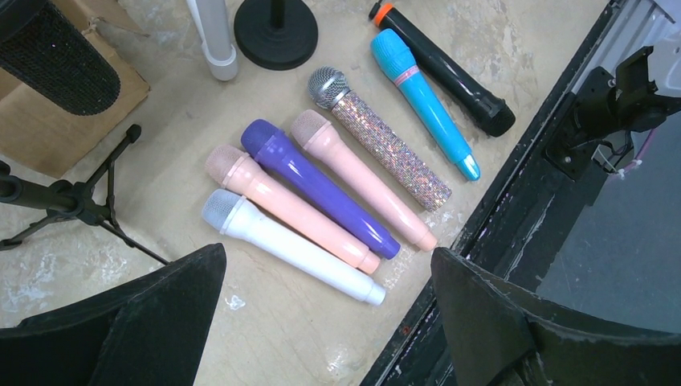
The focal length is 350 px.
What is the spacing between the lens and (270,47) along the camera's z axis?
44.4 cm

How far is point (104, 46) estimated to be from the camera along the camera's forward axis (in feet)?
0.953

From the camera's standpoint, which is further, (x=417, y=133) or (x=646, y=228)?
(x=646, y=228)

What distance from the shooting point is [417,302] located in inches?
17.80

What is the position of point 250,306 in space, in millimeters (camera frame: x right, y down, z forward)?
(-111, 132, 408)

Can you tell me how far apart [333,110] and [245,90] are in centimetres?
11.8

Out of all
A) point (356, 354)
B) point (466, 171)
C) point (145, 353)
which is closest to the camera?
point (145, 353)

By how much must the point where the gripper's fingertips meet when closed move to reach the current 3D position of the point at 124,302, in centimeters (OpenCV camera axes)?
(-4.6, 0.2, -6.6)

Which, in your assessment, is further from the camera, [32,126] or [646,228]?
[646,228]

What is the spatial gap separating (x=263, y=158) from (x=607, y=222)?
519mm

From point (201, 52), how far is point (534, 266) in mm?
535

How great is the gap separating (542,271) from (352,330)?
28.4cm

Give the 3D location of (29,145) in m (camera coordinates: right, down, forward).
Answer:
(-0.260, -0.040, 0.283)

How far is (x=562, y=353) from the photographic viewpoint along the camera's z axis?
60mm

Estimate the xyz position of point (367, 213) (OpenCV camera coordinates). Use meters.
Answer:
(0.027, 0.023, 0.423)

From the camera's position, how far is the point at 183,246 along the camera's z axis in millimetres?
401

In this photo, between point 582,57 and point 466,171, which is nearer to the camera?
point 466,171

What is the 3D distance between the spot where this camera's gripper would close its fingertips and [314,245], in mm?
258

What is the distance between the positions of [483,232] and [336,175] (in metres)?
0.222

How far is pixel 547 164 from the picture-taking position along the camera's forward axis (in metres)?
0.522

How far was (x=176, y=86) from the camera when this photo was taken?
427 millimetres

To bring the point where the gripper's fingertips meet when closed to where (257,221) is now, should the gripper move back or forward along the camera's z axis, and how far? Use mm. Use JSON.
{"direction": "forward", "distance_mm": 237}

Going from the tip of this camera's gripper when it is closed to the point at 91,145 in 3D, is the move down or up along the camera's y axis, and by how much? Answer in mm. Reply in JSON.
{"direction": "up", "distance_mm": 69}

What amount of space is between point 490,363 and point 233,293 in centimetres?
36.5

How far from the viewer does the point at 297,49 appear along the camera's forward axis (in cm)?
45.3

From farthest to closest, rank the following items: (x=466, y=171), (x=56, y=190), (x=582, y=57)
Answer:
(x=582, y=57) → (x=466, y=171) → (x=56, y=190)

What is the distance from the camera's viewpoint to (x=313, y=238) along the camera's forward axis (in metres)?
0.409
